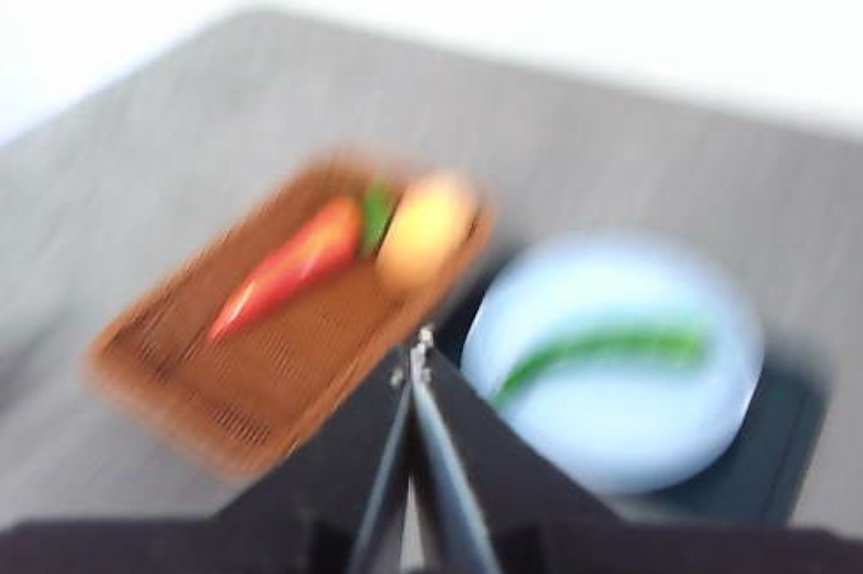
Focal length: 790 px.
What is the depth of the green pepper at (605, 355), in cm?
54.9
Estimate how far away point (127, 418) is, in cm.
59.4
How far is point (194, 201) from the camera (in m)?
0.791
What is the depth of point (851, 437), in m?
0.521
